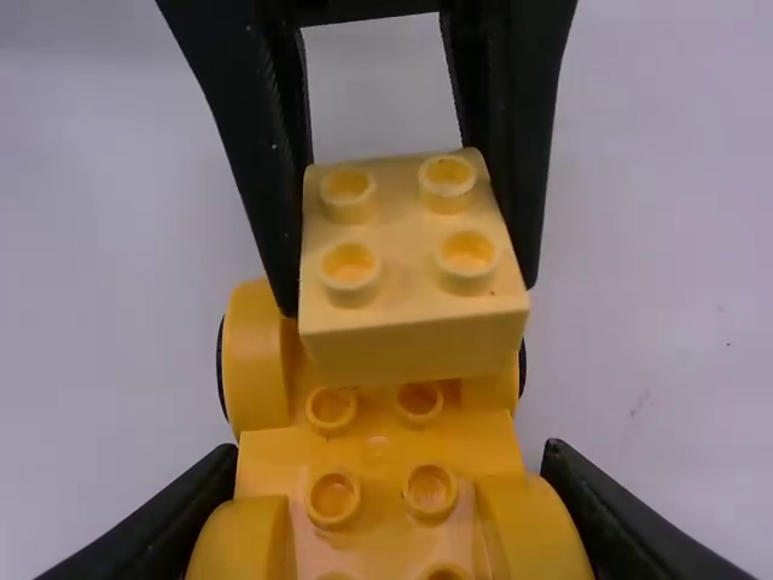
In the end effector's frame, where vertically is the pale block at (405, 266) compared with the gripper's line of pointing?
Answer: 4.6 centimetres up.
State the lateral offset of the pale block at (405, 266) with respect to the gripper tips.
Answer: 0.2 centimetres right.
